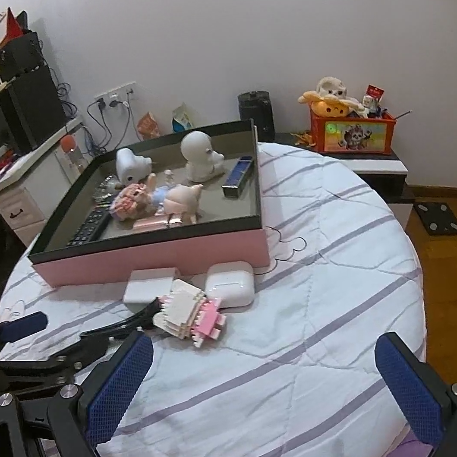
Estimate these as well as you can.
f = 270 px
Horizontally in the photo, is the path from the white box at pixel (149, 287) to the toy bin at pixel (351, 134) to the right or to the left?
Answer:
Right
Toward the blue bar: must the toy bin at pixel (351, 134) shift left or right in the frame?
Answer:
Left
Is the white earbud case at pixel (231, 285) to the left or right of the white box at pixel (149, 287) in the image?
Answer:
Right
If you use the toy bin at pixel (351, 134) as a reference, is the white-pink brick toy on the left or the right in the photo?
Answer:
Left
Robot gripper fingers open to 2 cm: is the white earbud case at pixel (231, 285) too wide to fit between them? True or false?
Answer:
True
